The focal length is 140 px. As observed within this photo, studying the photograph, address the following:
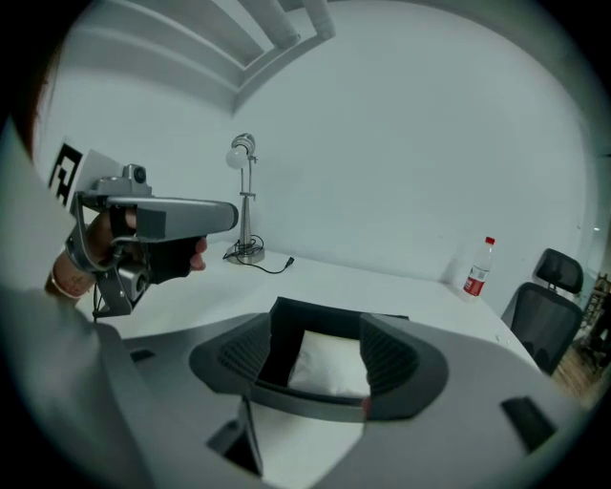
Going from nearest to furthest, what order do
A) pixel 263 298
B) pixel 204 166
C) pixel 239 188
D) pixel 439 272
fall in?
1. pixel 263 298
2. pixel 439 272
3. pixel 204 166
4. pixel 239 188

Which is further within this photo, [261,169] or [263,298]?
[261,169]

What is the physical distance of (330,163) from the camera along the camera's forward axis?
493 millimetres

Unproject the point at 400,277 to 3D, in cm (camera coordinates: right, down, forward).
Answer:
(35.0, 13.1, 48.4)

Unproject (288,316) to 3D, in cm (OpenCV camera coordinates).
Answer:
(-3.0, 11.6, 21.1)

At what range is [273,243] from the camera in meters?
0.654

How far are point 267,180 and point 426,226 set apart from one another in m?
0.659

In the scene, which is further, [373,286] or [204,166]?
[204,166]

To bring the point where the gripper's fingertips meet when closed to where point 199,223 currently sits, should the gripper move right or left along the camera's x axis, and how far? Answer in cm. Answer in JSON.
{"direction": "left", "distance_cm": 7.6}

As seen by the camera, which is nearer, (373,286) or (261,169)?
(373,286)

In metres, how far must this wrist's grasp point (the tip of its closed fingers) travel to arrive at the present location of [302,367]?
0.100

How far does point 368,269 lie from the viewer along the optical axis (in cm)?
54.1

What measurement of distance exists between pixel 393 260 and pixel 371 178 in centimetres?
31.4

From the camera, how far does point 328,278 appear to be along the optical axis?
1.501 ft

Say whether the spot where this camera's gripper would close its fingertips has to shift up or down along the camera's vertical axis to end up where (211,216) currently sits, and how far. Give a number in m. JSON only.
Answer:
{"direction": "up", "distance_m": 0.074}

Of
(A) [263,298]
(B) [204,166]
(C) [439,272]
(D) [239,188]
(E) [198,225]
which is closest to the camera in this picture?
(E) [198,225]

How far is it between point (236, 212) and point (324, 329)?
0.199 m

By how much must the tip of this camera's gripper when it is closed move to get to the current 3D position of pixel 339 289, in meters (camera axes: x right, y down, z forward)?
(0.098, 0.083, 0.296)

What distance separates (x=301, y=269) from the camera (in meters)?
0.499

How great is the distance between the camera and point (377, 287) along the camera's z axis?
42.3 centimetres

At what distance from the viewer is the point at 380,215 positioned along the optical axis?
48.0 cm

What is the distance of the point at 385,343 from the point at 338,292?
340 mm

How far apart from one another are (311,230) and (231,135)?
0.666 meters

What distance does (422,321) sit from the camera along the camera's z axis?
0.910ft

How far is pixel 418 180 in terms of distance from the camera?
404 millimetres

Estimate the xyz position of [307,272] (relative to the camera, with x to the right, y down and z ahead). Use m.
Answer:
(-0.001, 0.101, 0.483)

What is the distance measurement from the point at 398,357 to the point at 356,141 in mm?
588
